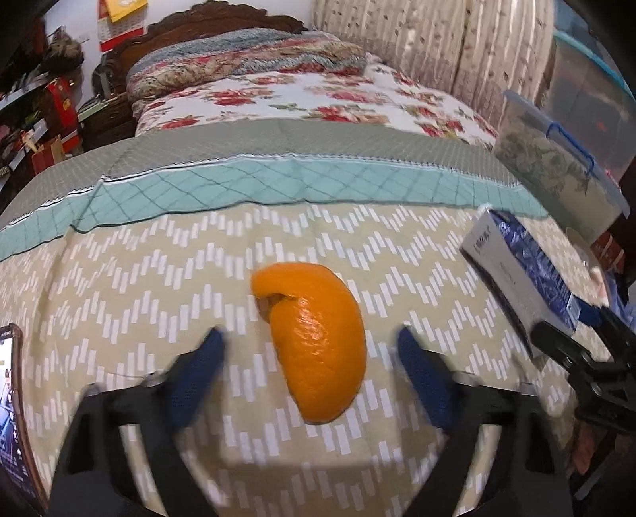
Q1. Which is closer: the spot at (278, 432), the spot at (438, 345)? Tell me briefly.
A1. The nearer one is the spot at (278, 432).

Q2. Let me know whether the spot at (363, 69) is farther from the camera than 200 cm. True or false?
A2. false

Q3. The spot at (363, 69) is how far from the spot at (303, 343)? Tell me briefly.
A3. approx 157.6 cm

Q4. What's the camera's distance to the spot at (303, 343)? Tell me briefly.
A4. Close to 10.1 cm.

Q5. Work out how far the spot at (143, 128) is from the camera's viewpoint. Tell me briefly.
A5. The camera is 50.5 cm from the spot at (143, 128).

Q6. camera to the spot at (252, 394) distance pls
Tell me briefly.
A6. Its depth is about 10.7 cm.

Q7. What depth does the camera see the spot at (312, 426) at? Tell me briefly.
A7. 10.1 cm or so.

